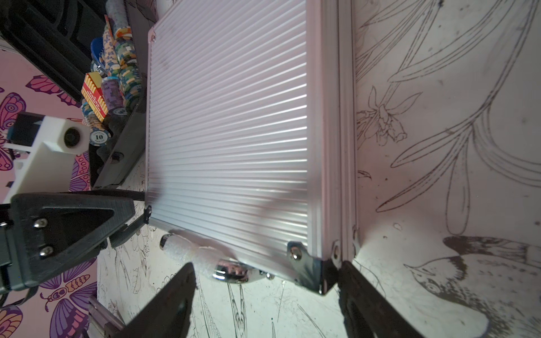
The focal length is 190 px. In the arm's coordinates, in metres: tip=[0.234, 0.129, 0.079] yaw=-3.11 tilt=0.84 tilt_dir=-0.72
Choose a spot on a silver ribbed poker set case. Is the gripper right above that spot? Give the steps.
Silver ribbed poker set case: pixel (250, 122)
Going straight down, the gripper lands at: (279, 266)
Gap right in the image ≈ -0.021 m
Gap up in the image ≈ 0.078 m
Image right, in the arm's axes = (cos(yaw), sin(yaw)) = (cos(-3.11), sin(-3.11)) = (-1.000, -0.032)
Image up, in the arm's axes = (-sin(yaw), cos(yaw)) = (0.032, -1.000)
Move = gap right × image right + gap up × image up = -0.021 × (-1.000, -0.032) + 0.078 × (0.032, -1.000) = (0.023, -0.077) m
Target = tip + move = (0.234, 0.129) + (0.023, -0.077) = (0.257, 0.052) m
Distance to move = √(0.023² + (-0.077)²) = 0.080 m
Lined up (within 0.02 m)? 0.080 ≥ 0.02, so no
